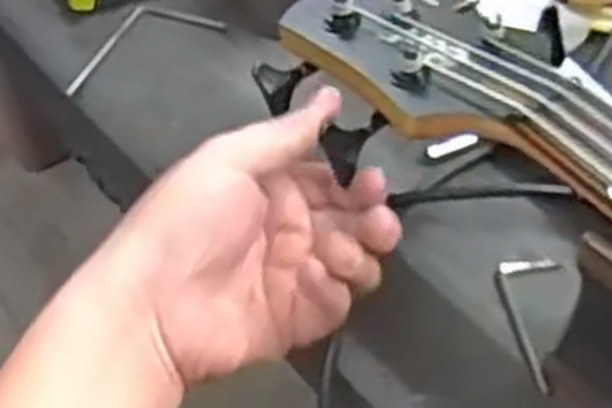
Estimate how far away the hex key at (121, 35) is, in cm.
65.9
